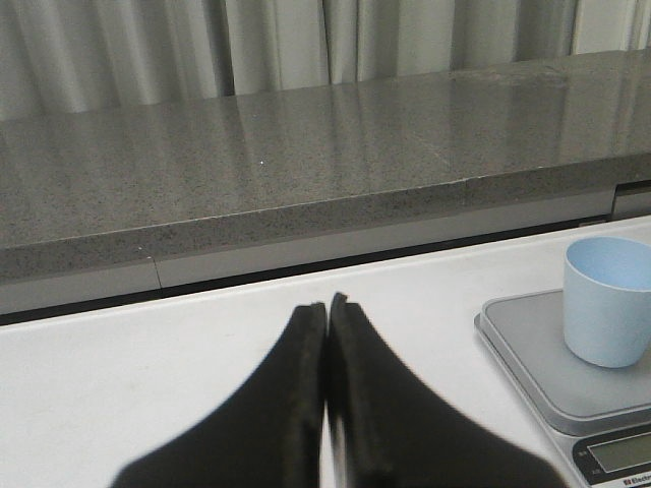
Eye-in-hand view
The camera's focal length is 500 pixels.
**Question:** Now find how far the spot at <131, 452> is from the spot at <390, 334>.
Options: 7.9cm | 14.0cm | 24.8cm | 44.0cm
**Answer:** 24.8cm

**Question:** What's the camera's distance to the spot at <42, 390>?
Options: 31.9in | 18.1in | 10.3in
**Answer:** 18.1in

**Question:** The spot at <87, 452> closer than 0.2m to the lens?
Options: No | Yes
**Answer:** No

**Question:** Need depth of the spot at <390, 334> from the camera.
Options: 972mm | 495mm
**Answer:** 495mm

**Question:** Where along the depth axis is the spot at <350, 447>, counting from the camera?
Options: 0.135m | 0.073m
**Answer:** 0.073m

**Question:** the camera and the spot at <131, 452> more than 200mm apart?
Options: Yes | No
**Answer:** Yes

